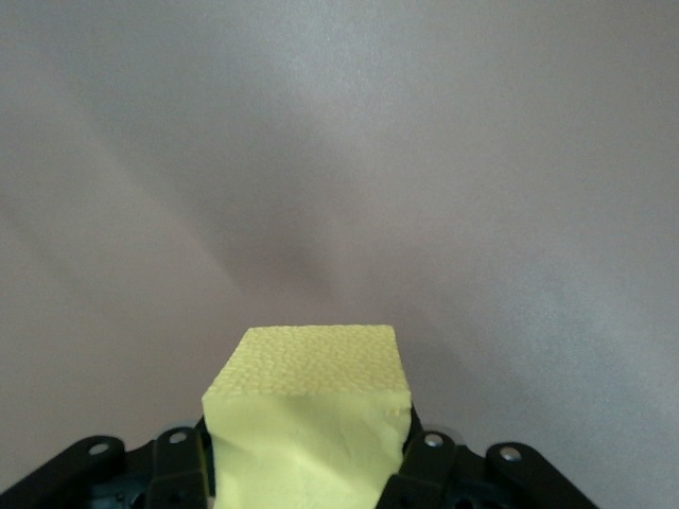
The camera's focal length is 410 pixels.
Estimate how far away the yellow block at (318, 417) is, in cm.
11.8
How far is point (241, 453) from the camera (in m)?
0.117
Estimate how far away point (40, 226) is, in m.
0.308
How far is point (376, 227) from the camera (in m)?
0.270
